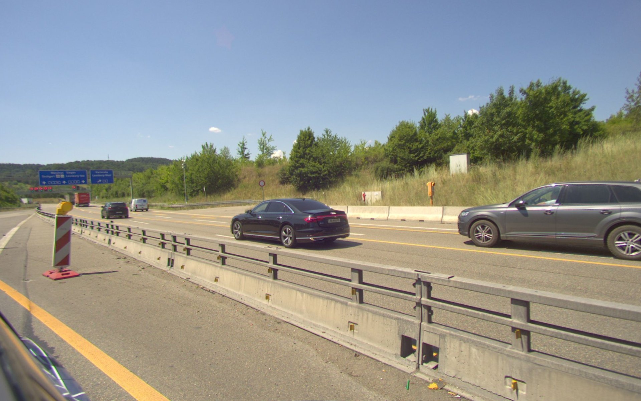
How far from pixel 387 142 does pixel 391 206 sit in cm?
2615

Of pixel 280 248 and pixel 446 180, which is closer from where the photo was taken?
pixel 280 248

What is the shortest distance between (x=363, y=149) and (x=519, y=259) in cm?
4228

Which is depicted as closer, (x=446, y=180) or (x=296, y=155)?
(x=446, y=180)

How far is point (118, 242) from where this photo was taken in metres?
10.7

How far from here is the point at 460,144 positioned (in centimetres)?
3751

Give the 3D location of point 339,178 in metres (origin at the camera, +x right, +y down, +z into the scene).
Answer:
(3.46, -2.93, 49.05)

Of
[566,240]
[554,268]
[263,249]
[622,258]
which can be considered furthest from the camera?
[263,249]

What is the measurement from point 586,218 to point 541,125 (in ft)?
51.0

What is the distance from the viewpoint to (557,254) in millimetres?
7696

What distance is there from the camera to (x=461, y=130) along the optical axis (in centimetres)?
3855

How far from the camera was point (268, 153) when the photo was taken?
71089mm

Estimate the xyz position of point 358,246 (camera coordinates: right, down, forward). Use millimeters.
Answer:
(1068, 1134, 8248)

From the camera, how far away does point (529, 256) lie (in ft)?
24.5

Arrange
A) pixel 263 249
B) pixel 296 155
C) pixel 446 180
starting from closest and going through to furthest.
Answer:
pixel 263 249 < pixel 446 180 < pixel 296 155

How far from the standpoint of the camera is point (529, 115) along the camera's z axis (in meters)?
21.2

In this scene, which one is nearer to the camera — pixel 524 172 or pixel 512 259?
pixel 512 259

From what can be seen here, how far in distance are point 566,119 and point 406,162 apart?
21.9 metres

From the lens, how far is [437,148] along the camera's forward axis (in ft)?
132

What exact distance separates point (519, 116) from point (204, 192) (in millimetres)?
49919

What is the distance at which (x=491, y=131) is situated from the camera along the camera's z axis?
72.0 feet

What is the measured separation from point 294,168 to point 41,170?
66.2 meters

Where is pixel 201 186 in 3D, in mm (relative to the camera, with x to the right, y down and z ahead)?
(-20023, -2255, 58576)
